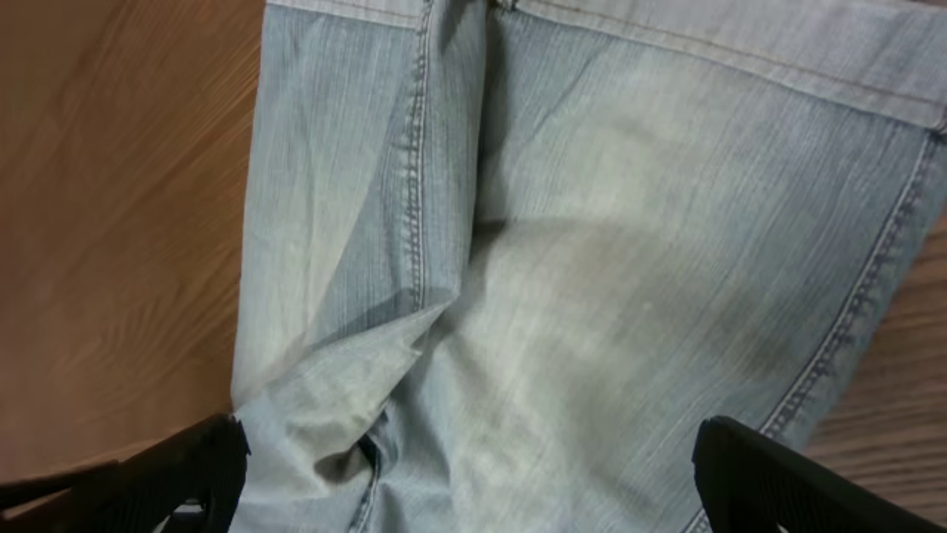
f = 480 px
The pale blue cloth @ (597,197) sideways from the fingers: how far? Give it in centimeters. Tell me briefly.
Something like 5.8 cm right.

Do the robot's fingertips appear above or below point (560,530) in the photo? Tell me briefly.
In the photo, the robot's fingertips are above point (560,530).

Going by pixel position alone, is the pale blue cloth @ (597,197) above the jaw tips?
Yes.

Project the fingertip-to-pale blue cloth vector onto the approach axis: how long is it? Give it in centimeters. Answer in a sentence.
It's 14.4 cm.

